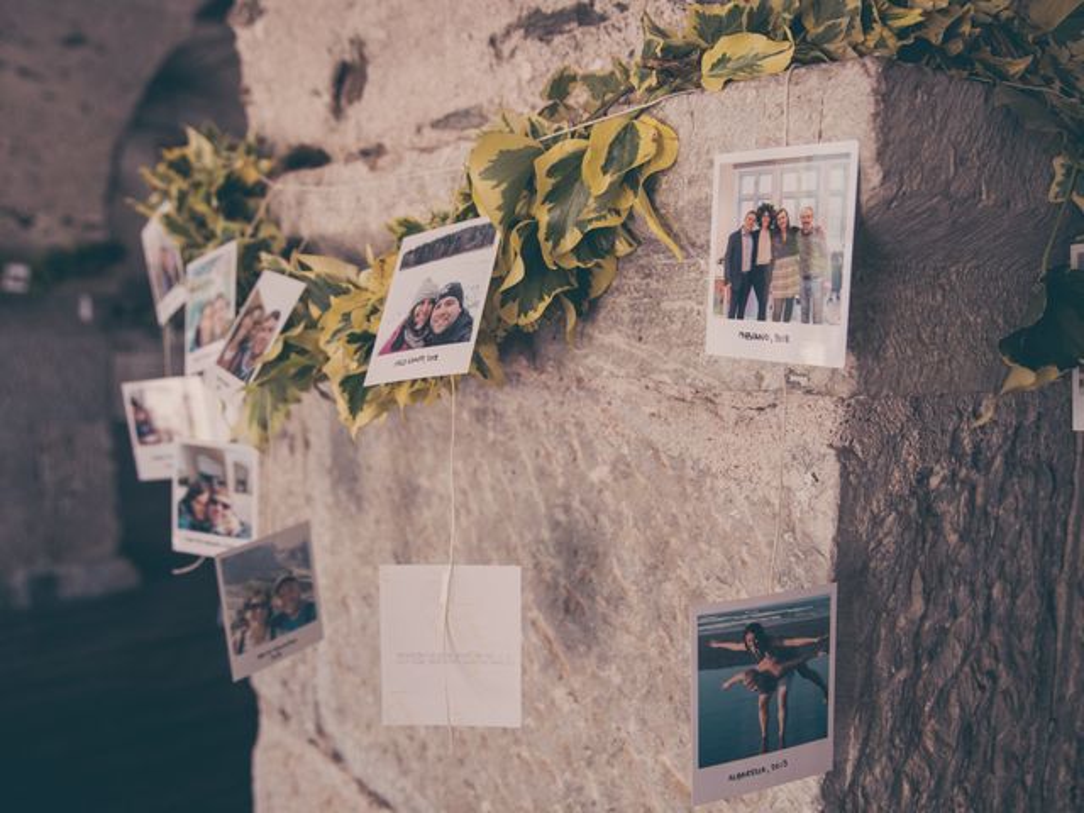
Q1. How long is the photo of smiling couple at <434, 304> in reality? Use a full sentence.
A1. In real life, the photo of smiling couple at <434, 304> is about 102 millimeters long.

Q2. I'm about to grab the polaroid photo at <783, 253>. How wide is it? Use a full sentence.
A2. To fit around the polaroid photo at <783, 253>, the fingers should spread 68 millimeters.

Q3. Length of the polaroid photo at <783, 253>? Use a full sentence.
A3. In real life, the polaroid photo at <783, 253> is about 104 millimeters long.

